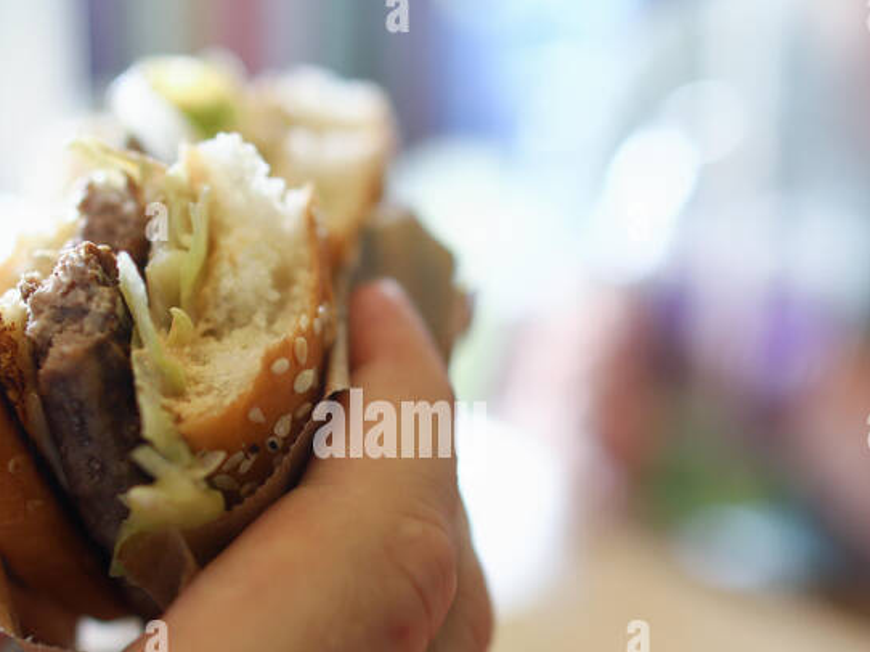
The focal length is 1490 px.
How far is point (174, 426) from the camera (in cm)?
25.0
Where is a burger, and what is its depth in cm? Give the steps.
Position in the image: (148, 330)
Opposite edges: (2, 567), (318, 74)
Apparent size = √((318 − 2)² + (567 − 74)²) = 586 px
Physical size ≈ 10.2 cm
Distance from the camera = focal length × physical size ÷ apparent size = 1490 × 10.2 ÷ 586 = 25.9 cm
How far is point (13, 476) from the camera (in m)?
0.26
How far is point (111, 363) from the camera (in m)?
0.25
